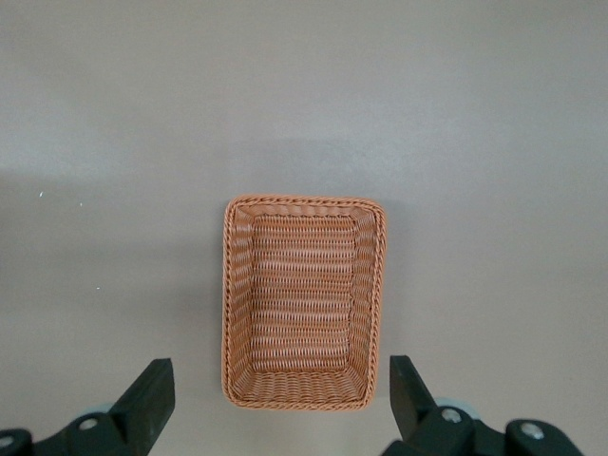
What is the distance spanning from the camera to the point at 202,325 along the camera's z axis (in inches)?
24.84

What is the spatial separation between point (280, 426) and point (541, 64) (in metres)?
0.749

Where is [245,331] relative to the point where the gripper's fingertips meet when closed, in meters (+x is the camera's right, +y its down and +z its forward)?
(-0.091, 0.111, 0.454)

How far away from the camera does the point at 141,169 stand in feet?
1.964

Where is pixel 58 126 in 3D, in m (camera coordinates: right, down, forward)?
(-0.402, -0.166, 0.589)

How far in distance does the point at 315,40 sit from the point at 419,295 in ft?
1.478

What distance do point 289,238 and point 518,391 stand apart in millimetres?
490

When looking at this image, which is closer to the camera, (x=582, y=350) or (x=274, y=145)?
(x=274, y=145)

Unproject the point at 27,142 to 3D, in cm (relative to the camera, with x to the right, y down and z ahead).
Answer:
(-45.4, -14.2, 59.2)

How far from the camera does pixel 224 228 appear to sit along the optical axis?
0.556 m

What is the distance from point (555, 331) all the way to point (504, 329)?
0.089 meters

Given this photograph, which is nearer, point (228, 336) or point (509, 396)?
point (228, 336)

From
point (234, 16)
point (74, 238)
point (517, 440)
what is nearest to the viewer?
point (517, 440)

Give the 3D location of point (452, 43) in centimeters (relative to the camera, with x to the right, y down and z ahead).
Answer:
(23.1, -29.4, 57.6)

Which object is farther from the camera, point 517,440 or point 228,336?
point 228,336

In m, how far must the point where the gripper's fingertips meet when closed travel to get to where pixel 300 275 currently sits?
0.455

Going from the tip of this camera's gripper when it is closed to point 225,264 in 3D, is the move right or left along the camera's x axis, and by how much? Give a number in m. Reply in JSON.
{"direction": "left", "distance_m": 0.112}

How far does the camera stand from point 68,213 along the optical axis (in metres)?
0.607

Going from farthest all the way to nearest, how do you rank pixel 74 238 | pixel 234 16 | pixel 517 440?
1. pixel 74 238
2. pixel 234 16
3. pixel 517 440

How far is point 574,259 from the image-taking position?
618 millimetres

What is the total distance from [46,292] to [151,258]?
19.3 cm

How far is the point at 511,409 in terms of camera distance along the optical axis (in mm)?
651

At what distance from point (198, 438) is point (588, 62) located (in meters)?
0.912

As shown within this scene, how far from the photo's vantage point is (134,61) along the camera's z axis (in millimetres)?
578

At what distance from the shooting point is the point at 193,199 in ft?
1.985

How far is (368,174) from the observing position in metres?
0.601

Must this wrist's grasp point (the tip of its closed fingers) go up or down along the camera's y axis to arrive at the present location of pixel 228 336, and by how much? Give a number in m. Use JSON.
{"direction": "down", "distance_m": 0.108}
